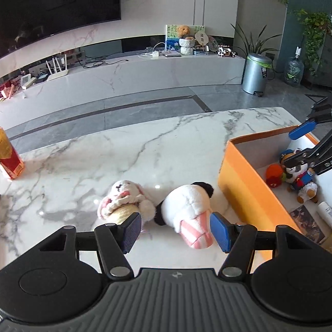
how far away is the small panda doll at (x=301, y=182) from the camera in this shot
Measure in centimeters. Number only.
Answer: 32.7
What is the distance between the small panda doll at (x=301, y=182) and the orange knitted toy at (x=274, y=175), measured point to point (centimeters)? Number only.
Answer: 6.6
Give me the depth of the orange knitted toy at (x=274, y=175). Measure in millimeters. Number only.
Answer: 345
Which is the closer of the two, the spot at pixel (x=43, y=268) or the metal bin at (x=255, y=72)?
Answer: spot at pixel (x=43, y=268)
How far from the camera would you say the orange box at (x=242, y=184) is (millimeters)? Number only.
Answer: 290
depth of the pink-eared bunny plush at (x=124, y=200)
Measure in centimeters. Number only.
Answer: 27.1
